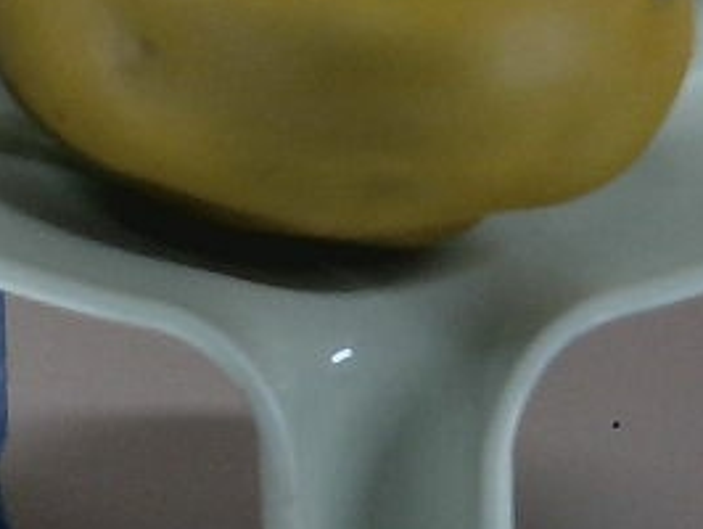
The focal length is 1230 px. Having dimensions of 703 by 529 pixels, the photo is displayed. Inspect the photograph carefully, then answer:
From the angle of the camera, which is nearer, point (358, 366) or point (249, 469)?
point (358, 366)

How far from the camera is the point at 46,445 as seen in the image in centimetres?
33.9

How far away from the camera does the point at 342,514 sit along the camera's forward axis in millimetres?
144

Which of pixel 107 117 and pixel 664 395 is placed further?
pixel 664 395

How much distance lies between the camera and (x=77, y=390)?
33.8 centimetres

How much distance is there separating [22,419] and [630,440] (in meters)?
0.170

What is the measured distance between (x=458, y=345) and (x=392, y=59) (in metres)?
0.035

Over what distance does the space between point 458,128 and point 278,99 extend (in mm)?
21

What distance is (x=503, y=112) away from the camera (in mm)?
145

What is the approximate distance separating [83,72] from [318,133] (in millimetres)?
30

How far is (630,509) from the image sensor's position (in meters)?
0.349

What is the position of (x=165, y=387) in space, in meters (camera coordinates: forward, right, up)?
(0.338, -0.052, -0.034)

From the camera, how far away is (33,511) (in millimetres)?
342

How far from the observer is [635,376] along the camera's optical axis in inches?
13.50

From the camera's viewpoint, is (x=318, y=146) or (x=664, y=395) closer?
(x=318, y=146)

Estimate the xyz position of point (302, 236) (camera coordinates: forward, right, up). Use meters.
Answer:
(0.163, -0.007, 0.004)

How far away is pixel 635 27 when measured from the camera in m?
0.149

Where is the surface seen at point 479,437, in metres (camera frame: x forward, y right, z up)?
(0.144, 0.015, -0.020)

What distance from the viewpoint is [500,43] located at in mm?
143

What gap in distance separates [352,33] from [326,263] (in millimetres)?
35

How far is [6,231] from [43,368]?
0.638 ft
